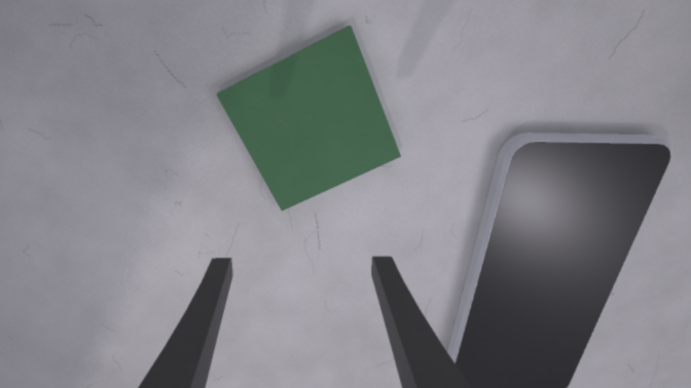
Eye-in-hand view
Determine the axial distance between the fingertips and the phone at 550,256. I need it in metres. approx. 0.064 metres
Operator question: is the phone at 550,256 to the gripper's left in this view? no
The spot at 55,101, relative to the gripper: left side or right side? left
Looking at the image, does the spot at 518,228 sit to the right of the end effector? yes
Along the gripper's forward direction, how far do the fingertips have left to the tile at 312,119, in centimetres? approx. 5.8 centimetres
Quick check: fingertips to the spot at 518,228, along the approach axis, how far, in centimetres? approx. 6.2 centimetres
